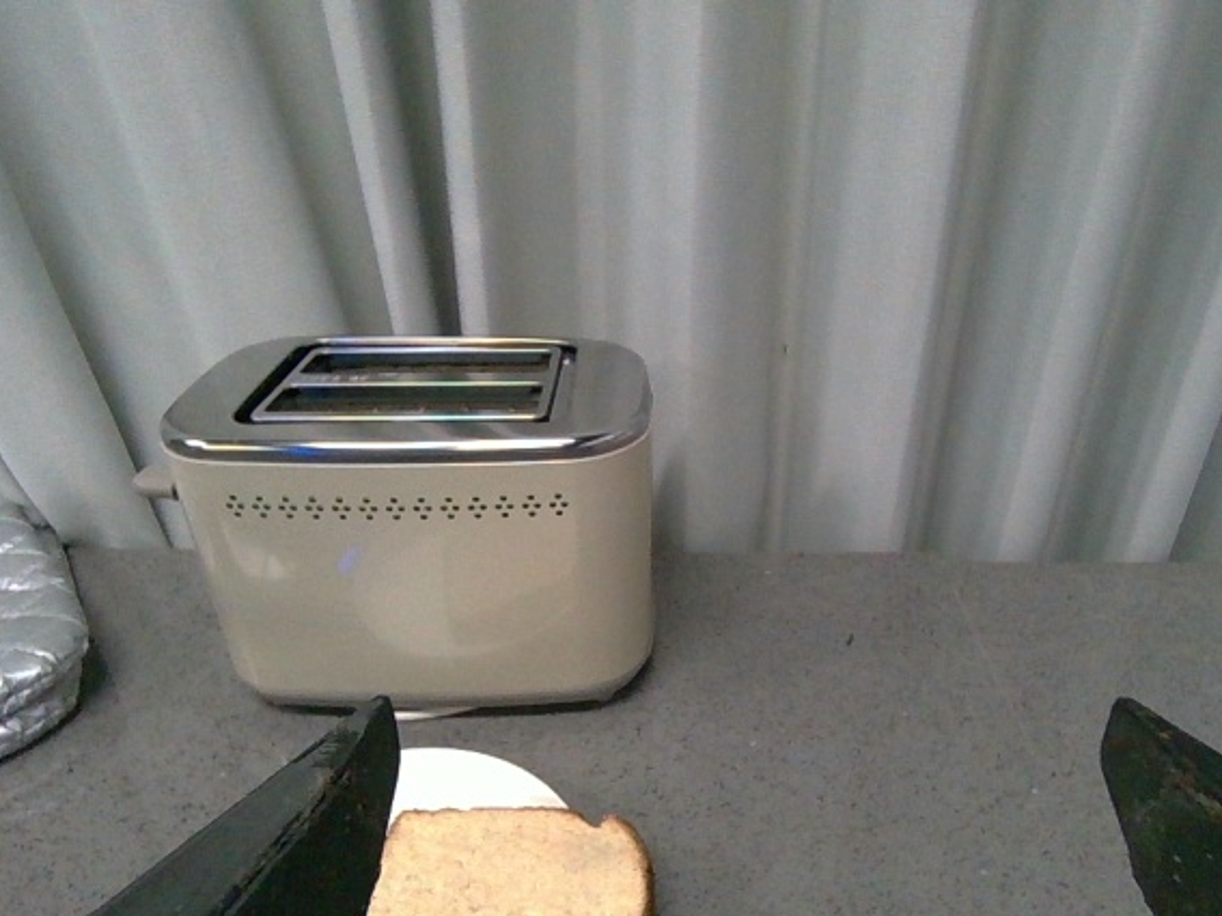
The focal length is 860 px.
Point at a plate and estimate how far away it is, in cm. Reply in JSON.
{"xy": [438, 776], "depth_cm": 45.0}
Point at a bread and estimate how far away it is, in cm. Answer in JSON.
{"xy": [511, 914], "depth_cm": 36.6}
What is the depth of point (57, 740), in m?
0.491
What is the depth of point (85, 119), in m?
0.533
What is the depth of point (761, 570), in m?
0.659
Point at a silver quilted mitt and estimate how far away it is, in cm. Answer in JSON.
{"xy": [26, 613], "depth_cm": 52.5}
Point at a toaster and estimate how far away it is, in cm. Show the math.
Pixel: (419, 511)
Edges: (188, 522), (649, 522)
Size in pixels = 649 - 188 = 461 px
Physical size ≈ 23.8 cm
Depth = focal length · physical size / size in pixels = 860 · 23.8 / 461 = 44.4 cm
